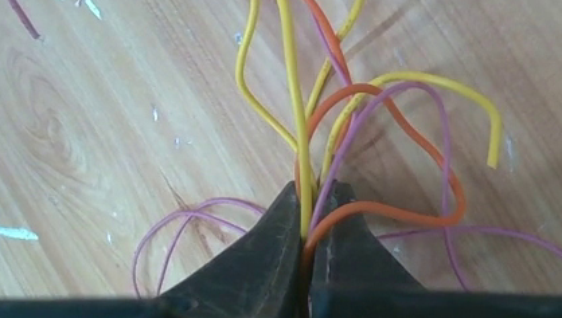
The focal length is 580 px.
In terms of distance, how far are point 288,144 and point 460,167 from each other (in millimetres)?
47

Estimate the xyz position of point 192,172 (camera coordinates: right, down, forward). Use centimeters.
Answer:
(-2.6, 0.4, 17.8)

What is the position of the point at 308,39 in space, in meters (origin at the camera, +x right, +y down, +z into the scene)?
(0.007, -0.030, 0.144)

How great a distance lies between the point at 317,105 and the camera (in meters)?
0.149

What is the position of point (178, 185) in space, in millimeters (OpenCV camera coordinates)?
(-31, 8, 183)

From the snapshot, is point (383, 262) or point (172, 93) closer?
point (383, 262)

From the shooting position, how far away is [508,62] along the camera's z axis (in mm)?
120

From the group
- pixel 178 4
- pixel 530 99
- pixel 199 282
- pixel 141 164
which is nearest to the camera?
pixel 199 282

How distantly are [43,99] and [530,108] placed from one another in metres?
0.158

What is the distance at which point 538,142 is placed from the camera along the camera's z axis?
0.122 m

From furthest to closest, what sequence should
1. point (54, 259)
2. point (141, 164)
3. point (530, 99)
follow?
1. point (54, 259)
2. point (141, 164)
3. point (530, 99)

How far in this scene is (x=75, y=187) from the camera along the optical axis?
209mm

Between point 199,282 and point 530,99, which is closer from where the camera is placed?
point 199,282

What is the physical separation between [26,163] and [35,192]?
11 millimetres

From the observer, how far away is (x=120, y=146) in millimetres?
191

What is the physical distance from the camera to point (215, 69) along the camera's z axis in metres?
0.162

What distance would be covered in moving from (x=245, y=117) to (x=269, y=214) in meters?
0.047

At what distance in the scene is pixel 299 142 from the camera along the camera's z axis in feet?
0.445

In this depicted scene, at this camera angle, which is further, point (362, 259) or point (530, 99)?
point (530, 99)

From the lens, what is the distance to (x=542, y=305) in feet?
0.106

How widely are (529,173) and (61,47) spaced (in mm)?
148

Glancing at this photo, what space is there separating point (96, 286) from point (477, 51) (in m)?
0.163

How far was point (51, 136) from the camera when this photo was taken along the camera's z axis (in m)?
0.207
